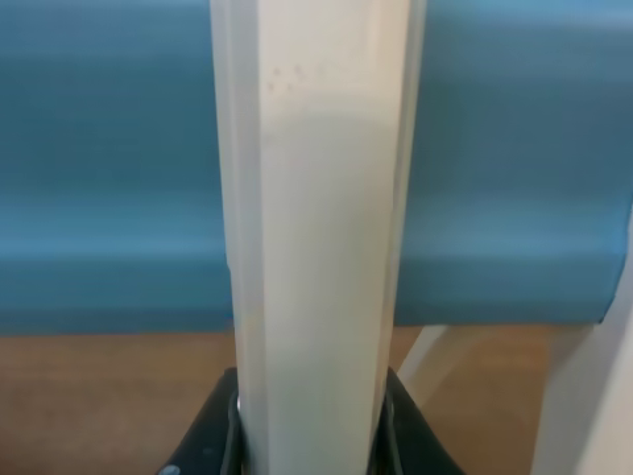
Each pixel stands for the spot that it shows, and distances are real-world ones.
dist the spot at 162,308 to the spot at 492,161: 2.4 inches.
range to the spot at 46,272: 2.8 inches.
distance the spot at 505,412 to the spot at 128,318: 12.6 inches.
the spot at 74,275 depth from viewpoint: 2.9 inches.
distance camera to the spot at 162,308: 3.0 inches.
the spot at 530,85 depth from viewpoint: 2.6 inches.
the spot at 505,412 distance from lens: 12.6 inches.
